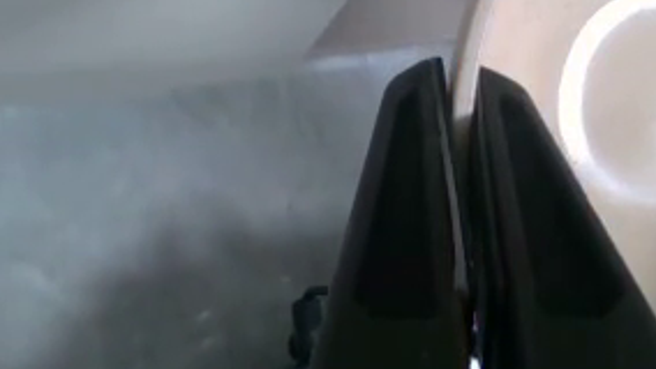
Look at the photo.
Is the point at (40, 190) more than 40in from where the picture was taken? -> no
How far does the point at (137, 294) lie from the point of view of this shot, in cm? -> 74cm
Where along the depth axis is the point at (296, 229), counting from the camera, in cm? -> 79cm
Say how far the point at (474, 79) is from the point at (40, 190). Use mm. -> 678mm
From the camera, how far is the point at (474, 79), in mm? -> 103mm
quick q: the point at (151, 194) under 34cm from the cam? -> no
